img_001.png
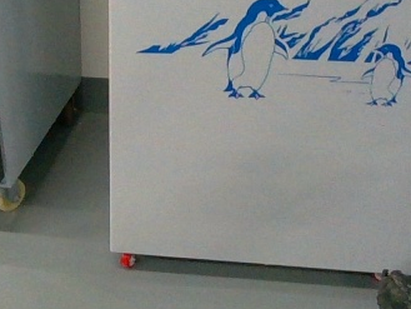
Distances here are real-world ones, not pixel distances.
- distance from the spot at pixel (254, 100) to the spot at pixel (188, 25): 5.1 inches
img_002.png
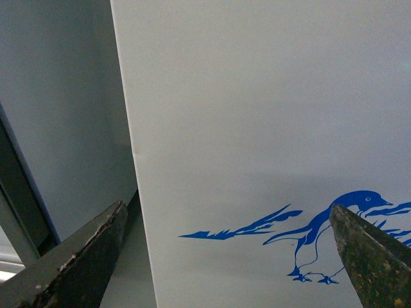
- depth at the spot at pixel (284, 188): 8.4 inches
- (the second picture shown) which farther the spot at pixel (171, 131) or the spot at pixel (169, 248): The spot at pixel (169, 248)
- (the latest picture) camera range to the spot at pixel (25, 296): 2.2 inches
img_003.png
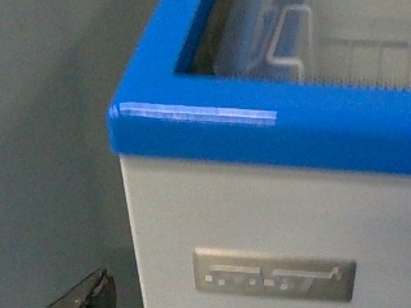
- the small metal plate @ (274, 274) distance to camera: 9.1 inches
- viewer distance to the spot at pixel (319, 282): 8.9 inches
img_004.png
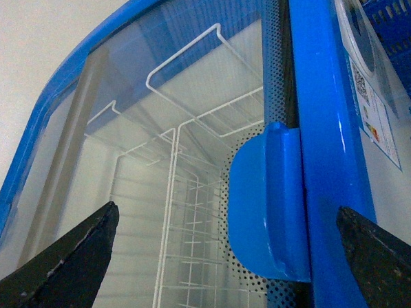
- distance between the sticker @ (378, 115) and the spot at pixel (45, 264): 9.0 inches
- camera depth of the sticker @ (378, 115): 8.2 inches
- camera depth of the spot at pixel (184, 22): 12.5 inches
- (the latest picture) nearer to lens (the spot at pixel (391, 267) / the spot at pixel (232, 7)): The spot at pixel (391, 267)
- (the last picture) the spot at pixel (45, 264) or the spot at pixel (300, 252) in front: The spot at pixel (45, 264)
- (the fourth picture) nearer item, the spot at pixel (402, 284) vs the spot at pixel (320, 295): The spot at pixel (402, 284)
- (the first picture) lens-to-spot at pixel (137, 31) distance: 24.3 inches
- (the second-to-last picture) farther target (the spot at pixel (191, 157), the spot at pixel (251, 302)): The spot at pixel (251, 302)
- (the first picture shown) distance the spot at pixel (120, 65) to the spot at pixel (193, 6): 4.5 inches
